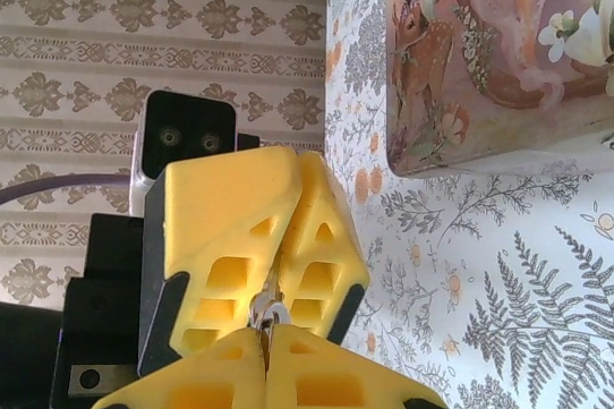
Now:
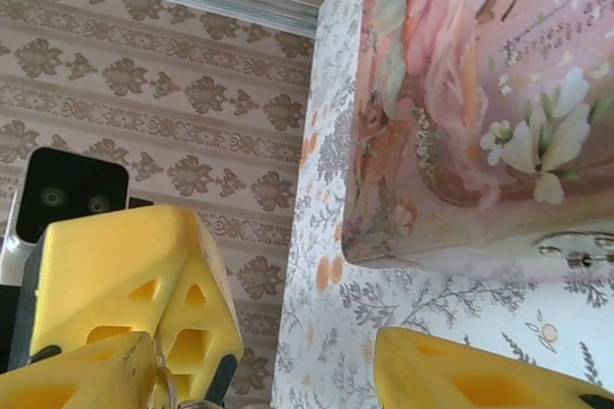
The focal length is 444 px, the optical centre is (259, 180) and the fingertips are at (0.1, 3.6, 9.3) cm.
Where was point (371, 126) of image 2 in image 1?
[408, 32]
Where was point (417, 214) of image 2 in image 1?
[469, 121]
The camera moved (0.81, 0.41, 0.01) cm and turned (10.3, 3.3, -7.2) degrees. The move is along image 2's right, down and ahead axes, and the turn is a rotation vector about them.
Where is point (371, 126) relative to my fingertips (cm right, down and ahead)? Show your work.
In image 1: (408, 32)
Lens distortion: small, but the parallax is too slight for a reliable depth
Estimated depth: about 21.1 cm
Right of the camera = (x - centre x) * depth / focal length = (371 - 259) * 21.1 / 444 = 5.3 cm
Down from the camera = (y - centre y) * depth / focal length = (126 - 180) * 21.1 / 444 = -2.6 cm
From the fingertips = (right, down, depth) - fingertips = (5.3, -2.6, 21.1) - (0.1, 3.6, 9.3) = (5.2, -6.2, 11.8) cm
Between the fingers? no
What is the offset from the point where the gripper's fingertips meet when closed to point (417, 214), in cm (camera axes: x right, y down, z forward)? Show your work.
In image 1: (469, 121)
Lens distortion: small
Without the rotation = (469, 121) rotated by (-10.3, -3.3, 7.2) degrees = (439, 226)
Disparity in x = 439 - 417 = 22 px
Pixels from centre = 439 - 259 = 180 px
Depth = (focal length * move right - pixels from centre * move ahead) / disparity = (444 * 0.81 - 180 * 0.01) / 22 = (359.64 - 1.8) / 22 = 357.84 / 22 = 16.3 cm
Right of the camera = (x - centre x) * depth / focal length = (417 - 259) * 16.3 / 444 = 5.8 cm
Down from the camera = (y - centre y) * depth / focal length = (214 - 180) * 16.3 / 444 = 1.2 cm
From the fingertips = (right, down, depth) - fingertips = (5.8, 1.2, 16.3) - (0.1, 3.6, 9.3) = (5.7, -2.4, 7.0) cm
Between the fingers? no
